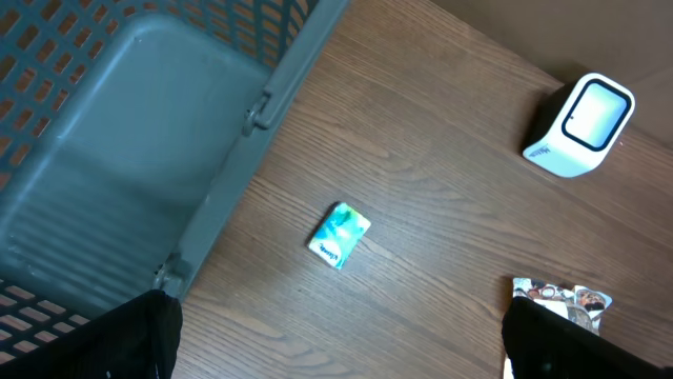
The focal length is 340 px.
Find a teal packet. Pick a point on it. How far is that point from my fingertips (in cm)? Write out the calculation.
Where the fingertips would meet: pixel (334, 311), depth ≈ 9.5 cm
Teal packet: pixel (342, 230), depth ≈ 43.5 cm
Forward = object depth - fingertip depth = 43.5 - 9.5 = 34.0 cm
Right of the fingertips ≈ 0.6 cm
Down from the fingertips ≈ 1.7 cm
Total distance = √(forward² + right² + down²) = √(34.0² + 0.6² + 1.7²) = 34.0 cm
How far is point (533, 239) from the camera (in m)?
0.509
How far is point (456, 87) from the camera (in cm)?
52.4
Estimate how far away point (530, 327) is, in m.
0.083
